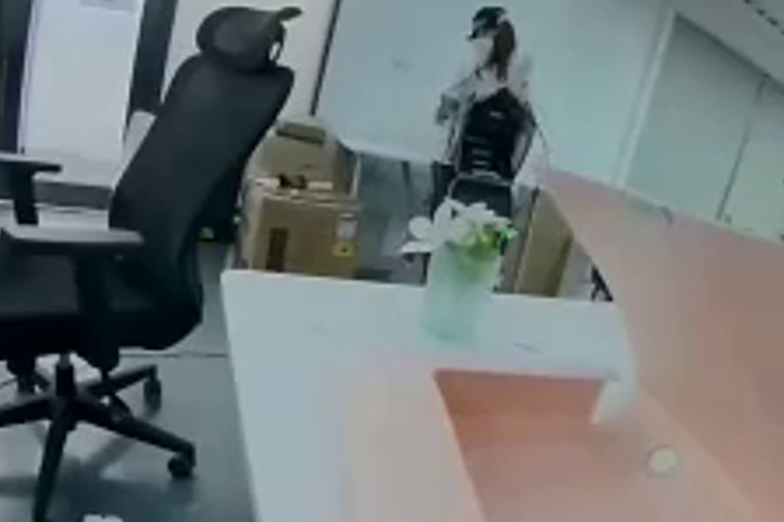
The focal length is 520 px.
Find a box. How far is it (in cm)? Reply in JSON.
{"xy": [288, 232], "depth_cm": 222.4}
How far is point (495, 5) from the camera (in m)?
2.917
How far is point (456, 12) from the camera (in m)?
2.852
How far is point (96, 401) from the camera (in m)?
1.106
